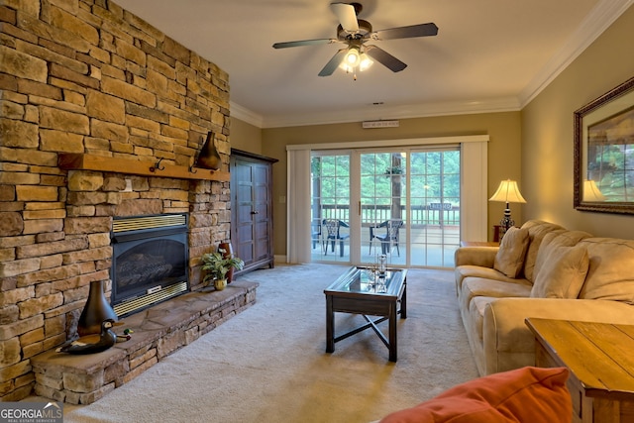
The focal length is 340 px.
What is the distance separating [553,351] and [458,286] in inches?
87.1

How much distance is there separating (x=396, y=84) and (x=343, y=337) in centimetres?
322

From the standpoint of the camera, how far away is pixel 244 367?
240 cm

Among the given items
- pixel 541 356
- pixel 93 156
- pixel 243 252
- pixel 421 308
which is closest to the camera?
pixel 541 356

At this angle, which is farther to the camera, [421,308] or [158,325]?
[421,308]

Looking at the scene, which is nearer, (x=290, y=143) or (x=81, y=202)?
(x=81, y=202)

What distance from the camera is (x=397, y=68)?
293 centimetres

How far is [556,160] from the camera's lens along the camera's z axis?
142 inches

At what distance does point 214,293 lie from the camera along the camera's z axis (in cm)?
335

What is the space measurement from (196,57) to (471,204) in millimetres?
4273

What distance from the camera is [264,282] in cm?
466

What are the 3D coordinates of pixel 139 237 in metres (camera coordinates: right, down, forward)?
(-1.47, 0.21, 2.80)

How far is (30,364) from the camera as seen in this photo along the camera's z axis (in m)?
2.03

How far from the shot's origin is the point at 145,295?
2.88 metres

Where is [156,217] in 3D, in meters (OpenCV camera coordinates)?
(-1.42, 0.05, 2.99)

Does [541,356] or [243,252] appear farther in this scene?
[243,252]

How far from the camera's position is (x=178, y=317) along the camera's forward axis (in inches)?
106

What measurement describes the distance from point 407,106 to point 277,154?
93.6 inches

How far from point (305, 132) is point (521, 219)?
369 centimetres

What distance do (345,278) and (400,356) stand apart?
2.51 feet

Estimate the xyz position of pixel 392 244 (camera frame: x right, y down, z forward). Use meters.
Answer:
(1.27, 0.55, 5.70)

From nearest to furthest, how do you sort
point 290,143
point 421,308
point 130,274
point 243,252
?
1. point 130,274
2. point 421,308
3. point 243,252
4. point 290,143

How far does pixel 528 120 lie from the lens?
15.1ft
